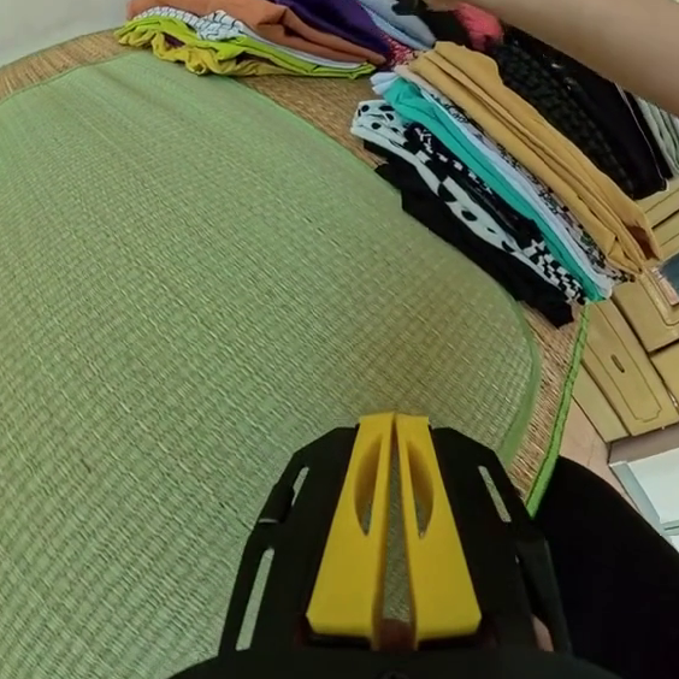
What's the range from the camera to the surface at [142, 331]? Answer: 13.4 cm
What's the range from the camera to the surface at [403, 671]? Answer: 3.6 cm
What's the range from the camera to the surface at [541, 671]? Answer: 2.9 cm
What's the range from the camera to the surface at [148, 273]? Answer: 14.4 cm
